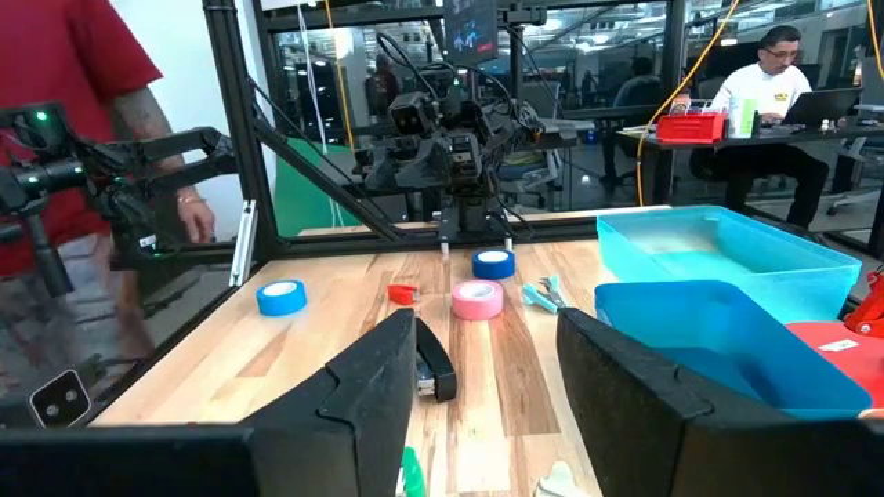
Input: How far must the jaws travel forward to reach the level of the pink roll seen at (479, 300) (m)?
Output: About 0.368 metres.
